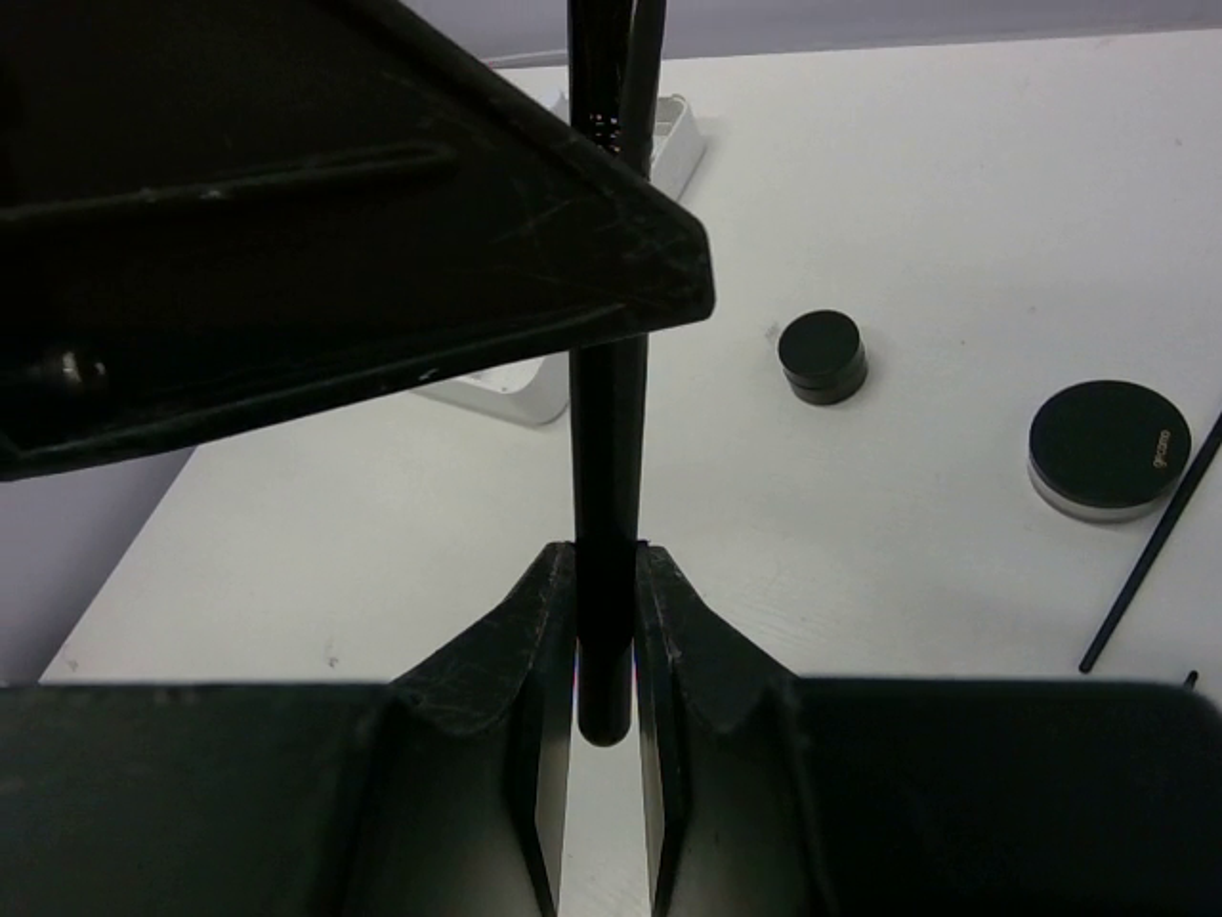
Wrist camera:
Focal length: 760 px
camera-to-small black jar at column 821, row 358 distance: 40.9cm.
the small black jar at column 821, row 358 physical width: 4.3cm.
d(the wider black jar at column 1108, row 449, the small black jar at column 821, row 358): 14.1cm.
